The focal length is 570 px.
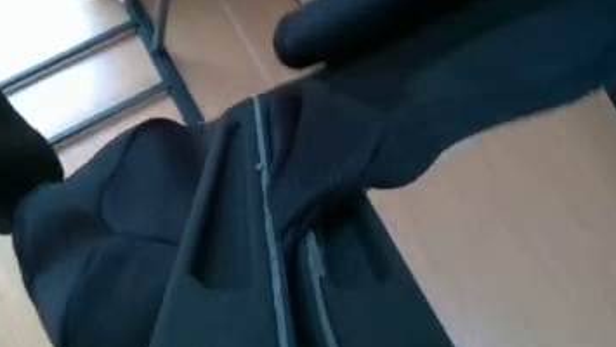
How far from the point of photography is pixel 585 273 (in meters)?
1.479

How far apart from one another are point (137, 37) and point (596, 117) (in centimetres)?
115.7

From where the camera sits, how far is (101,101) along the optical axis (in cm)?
117.7

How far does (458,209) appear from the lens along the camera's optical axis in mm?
1404

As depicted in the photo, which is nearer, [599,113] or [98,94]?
[98,94]

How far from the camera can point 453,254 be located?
1.388 m

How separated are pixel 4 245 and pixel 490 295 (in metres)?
1.099

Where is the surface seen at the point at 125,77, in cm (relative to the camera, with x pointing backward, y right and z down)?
(-119.8, -40.5, -21.4)

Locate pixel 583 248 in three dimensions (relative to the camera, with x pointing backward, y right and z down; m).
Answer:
(-1.485, 0.658, 0.179)

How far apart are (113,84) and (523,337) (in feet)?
3.632

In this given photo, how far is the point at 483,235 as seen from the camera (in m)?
1.414

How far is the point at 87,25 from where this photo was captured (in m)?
1.186

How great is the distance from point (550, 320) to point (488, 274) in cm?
18.6

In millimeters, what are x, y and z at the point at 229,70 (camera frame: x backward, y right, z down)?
(-1260, -180, -236)

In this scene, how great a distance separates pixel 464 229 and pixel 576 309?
33.6 centimetres

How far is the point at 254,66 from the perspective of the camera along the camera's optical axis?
127.7cm

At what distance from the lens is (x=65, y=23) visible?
117.2 cm

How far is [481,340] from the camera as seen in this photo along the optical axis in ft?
4.532

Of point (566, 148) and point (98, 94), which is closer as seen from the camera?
point (98, 94)

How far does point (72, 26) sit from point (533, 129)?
113.8cm
